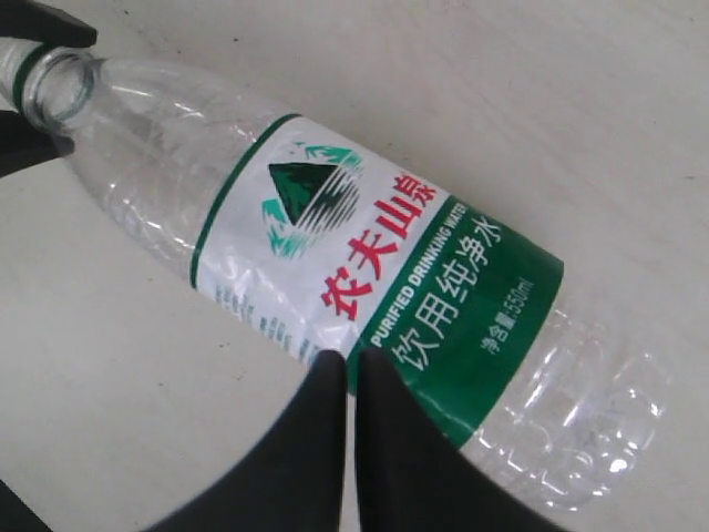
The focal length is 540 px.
Which of the point at x=655, y=415 or the point at x=250, y=232 is the shorter distance from the camera? Answer: point at x=250, y=232
how far behind the point at x=239, y=160, depth-wise, is the point at x=141, y=280 in cm? Just the number. Answer: 8.9
What's the distance from my viewpoint to the point at x=455, y=45 in cm? Just the number. Answer: 18.4
Estimate depth: the point at x=37, y=435. In cm, please. Just the number. Answer: 29.1
how far away is the point at x=475, y=336 from the camera in this shot
In cm, please. Just the number. Answer: 14.5
How far would I have to move to get from the point at x=37, y=435 to the point at x=455, y=45 in a straight line in cm? Just the number. Answer: 28.3
